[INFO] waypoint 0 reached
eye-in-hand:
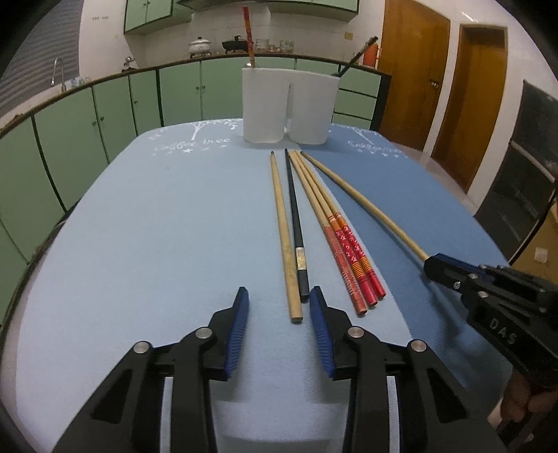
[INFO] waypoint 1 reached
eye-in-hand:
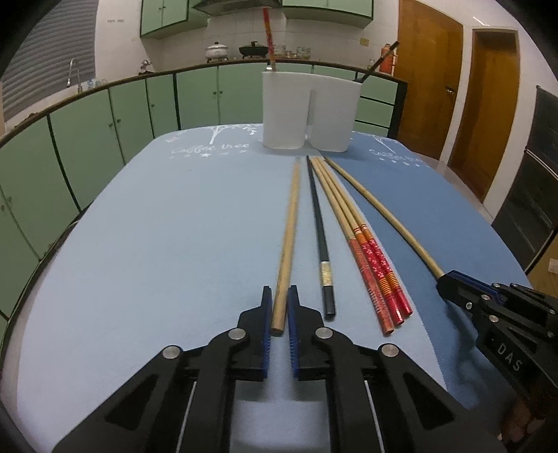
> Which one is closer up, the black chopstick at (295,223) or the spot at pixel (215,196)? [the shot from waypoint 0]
The black chopstick at (295,223) is nearer.
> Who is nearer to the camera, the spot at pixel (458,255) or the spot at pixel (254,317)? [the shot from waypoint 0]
The spot at pixel (254,317), by the look of it.
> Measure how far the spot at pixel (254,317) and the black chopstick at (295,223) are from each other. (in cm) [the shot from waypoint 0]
Approximately 8.7 cm.
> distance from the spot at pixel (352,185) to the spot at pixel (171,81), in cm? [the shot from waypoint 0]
~215.3 cm
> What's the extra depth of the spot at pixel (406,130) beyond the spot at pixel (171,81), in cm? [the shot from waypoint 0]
That's about 64.5 cm.
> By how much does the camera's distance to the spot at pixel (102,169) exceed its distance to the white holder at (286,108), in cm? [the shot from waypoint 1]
About 75.1 cm.
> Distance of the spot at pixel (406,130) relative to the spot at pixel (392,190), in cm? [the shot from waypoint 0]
roughly 265.8 cm
